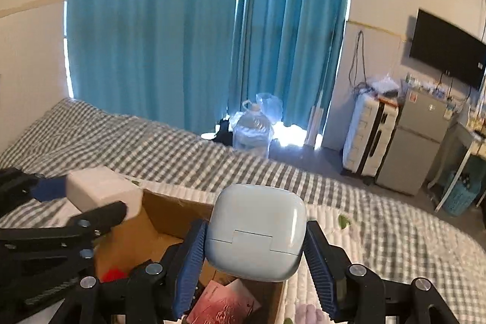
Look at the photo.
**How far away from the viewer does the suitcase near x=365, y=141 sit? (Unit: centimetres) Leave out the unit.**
149.4

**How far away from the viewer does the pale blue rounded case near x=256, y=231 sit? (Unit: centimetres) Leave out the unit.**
10.2

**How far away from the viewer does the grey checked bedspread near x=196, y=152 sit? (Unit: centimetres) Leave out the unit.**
52.2

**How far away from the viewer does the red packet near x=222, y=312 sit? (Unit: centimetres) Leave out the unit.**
24.3

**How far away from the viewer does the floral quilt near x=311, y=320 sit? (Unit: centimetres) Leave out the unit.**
25.6

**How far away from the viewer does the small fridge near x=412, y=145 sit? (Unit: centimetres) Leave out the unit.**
137.4

